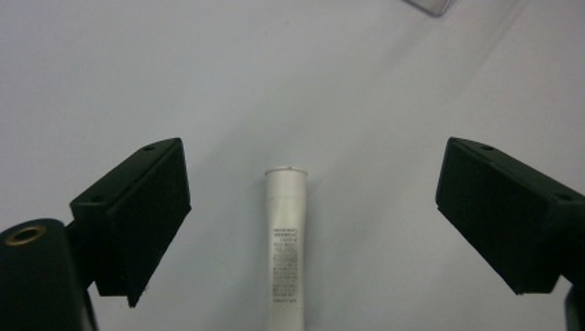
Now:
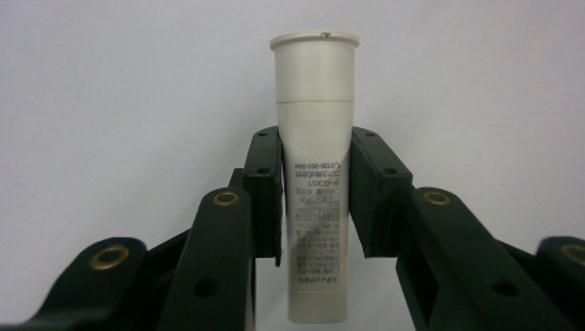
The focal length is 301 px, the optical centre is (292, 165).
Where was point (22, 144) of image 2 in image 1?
[40, 171]
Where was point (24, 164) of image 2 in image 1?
[39, 188]
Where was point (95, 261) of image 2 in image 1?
on the gripper
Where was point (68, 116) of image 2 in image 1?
[82, 149]
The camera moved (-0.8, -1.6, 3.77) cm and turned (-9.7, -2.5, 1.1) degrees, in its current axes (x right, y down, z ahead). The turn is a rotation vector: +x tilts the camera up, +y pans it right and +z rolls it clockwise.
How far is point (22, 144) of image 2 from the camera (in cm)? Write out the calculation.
Same point in image 1: (40, 171)
Lens distortion: small
Without the rotation = (40, 171) rotated by (9.7, 2.5, -1.1) degrees = (59, 125)
Disparity in x = 59 - 22 = 37 px
Pixels from centre = 59 - 292 = -233 px
Depth = (focal length × move right - pixels from centre × move ahead) / disparity = (301 × (-0.8) - (-233) × 3.77) / 37 = (-240.8 - (-878.41)) / 37 = 637.61 / 37 = 17.2 cm
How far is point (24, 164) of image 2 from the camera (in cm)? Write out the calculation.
Same point in image 1: (39, 188)
Lens distortion: small
Without the rotation = (39, 188) rotated by (9.7, 2.5, -1.1) degrees = (61, 142)
Disparity in x = 61 - 24 = 37 px
Pixels from centre = 61 - 292 = -231 px
Depth = (focal length × move right - pixels from centre × move ahead) / disparity = (301 × (-0.8) - (-231) × 3.77) / 37 = (-240.8 - (-870.87)) / 37 = 630.07 / 37 = 17.0 cm
